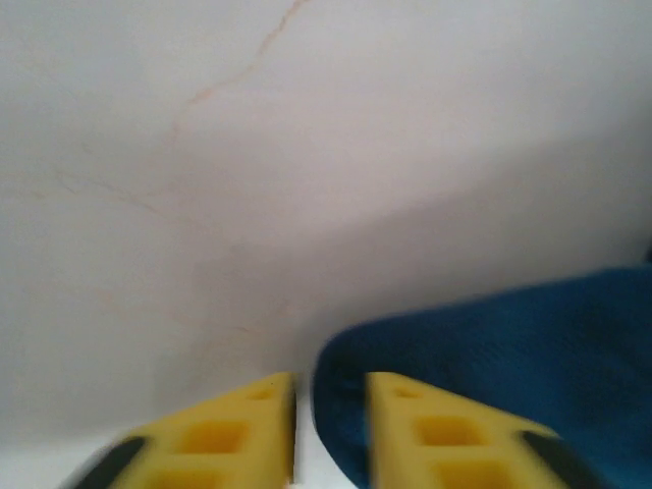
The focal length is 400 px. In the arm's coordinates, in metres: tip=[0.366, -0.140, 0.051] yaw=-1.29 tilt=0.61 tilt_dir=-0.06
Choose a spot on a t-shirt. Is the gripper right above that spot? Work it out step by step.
T-shirt: at (509, 335)
Going straight down, the gripper lands at: (313, 372)
Offset right in the picture ≈ 0.064 m
Offset up in the picture ≈ 0.009 m
Picture right, in the arm's axes = (cos(yaw), sin(yaw)) = (cos(-1.29), sin(-1.29)) = (0.277, -0.961)
Picture up, in the arm's axes = (-sin(yaw), cos(yaw)) = (0.961, 0.277)
Move = offset right × picture right + offset up × picture up = 0.064 × (0.277, -0.961) + 0.009 × (0.961, 0.277) = (0.026, -0.059) m
Goal = tip + move = (0.366, -0.140) + (0.026, -0.059) = (0.392, -0.199) m
Length of the move = √(0.026² + (-0.059)²) = 0.064 m
Lined up (within 0.02 m)? 0.064 ≥ 0.02, so no
